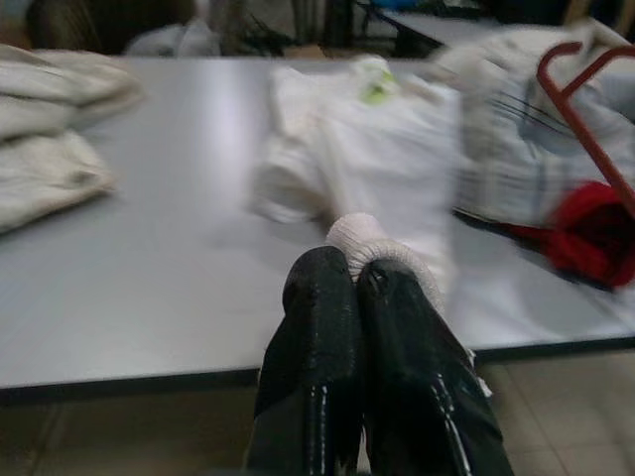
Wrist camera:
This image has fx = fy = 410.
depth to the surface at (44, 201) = 0.288 meters
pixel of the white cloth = (368, 244)
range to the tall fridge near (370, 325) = tall fridge not visible
